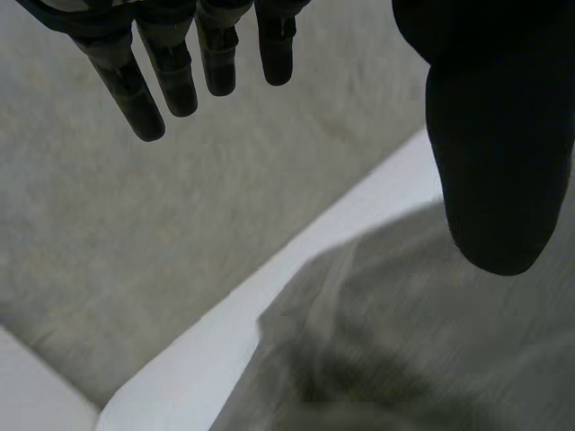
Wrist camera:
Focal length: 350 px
(1) What's the distance to the towel at (431,351) from the camera position?
Solution: Roughly 24.2 cm from the viewpoint.
(2) Using depth, how far is the towel at (431,351) from the surface at (79,308)?
Solution: Around 51.1 cm, point to point.
(3) please estimate depth for the surface at (109,413)
Solution: Looks like 50.9 cm.
(4) the camera and the surface at (358,76) more than 27 cm apart? Yes or no?
Solution: Yes.
(5) How far do you reckon the surface at (109,413) is from the surface at (166,274)?
Solution: It comes to 21.3 cm.
(6) If you measured straight from the surface at (341,24) to the surface at (279,224) with a ruler, what would you get?
Solution: ~37.0 cm
(7) Which of the surface at (341,24) and the surface at (79,308) is at the greater distance from the camera?
Solution: the surface at (341,24)
